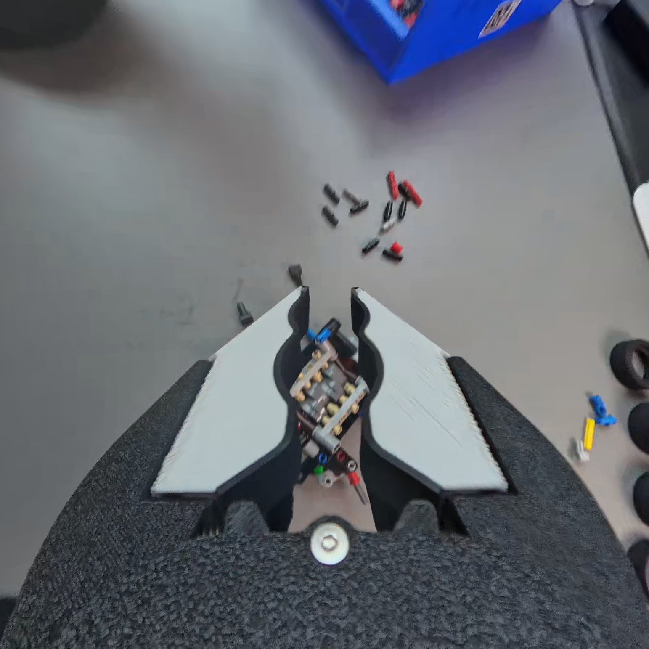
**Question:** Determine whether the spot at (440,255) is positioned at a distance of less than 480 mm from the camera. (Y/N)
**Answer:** Y

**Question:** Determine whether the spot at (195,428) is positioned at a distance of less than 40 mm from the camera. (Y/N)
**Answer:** N

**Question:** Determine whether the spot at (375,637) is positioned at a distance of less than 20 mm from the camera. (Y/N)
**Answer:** N

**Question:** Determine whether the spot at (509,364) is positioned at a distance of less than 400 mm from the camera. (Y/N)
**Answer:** Y

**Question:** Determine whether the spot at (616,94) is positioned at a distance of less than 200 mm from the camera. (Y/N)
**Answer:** N

